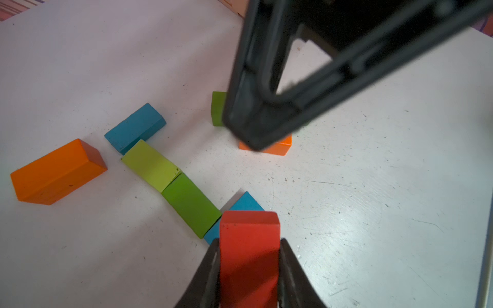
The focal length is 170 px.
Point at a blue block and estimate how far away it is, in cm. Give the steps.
Position in the image: (144, 122)
Opposite edges: (127, 118), (143, 140)
Apparent size = √((143 - 127)² + (140 - 118)²) = 27 px
Real size ≈ 3.2 cm
Depth = focal length × real size / apparent size = 170 × 3.2 / 27 = 20.1 cm
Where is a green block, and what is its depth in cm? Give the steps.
Position in the image: (189, 201)
Opposite edges: (171, 183), (211, 226)
Apparent size = √((211 - 171)² + (226 - 183)²) = 59 px
Real size ≈ 5.9 cm
Depth = focal length × real size / apparent size = 170 × 5.9 / 59 = 17.0 cm
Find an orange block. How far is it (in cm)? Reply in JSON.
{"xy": [55, 174], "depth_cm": 16.1}
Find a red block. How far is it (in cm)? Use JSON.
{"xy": [249, 230], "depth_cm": 8.4}
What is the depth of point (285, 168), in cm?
21.2
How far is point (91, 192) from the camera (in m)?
0.185
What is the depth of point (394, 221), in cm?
19.9
